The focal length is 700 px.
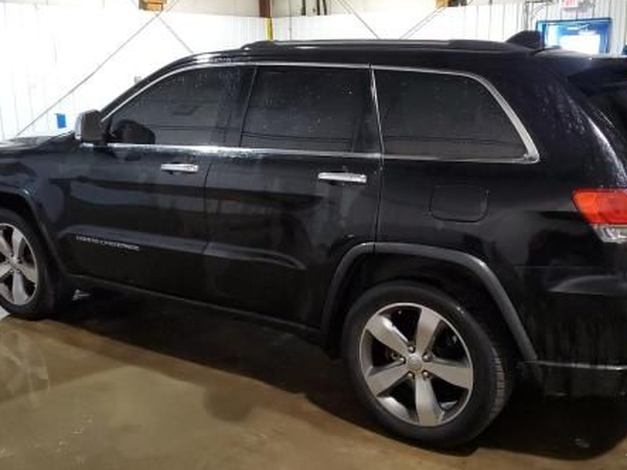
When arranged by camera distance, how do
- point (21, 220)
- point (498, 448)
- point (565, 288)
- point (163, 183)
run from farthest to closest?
point (21, 220), point (163, 183), point (498, 448), point (565, 288)

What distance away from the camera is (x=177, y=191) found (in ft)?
11.5

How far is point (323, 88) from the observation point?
3162mm

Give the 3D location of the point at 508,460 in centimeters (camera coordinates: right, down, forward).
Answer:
(79, 91, 280)

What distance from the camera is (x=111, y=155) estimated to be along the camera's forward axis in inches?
150

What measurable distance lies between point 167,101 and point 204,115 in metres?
0.29

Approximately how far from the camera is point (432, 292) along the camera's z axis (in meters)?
2.73

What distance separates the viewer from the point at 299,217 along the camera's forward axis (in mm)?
3073

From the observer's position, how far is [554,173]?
2473mm

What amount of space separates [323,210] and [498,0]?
928 cm

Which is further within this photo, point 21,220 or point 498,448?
point 21,220

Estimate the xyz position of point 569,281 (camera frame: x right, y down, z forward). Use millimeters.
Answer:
(911, 164, 2454)

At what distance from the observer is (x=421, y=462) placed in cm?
280

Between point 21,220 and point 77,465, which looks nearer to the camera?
point 77,465

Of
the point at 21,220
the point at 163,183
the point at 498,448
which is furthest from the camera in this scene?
the point at 21,220

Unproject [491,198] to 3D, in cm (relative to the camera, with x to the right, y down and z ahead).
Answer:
(66, -13, 257)

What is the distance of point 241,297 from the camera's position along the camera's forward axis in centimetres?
338

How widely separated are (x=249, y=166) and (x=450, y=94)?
3.26 feet

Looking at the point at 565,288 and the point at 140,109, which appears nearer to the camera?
the point at 565,288

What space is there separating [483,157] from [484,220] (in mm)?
244

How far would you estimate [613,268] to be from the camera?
2.40 meters

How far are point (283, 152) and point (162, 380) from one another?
4.44 feet

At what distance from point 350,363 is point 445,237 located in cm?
73
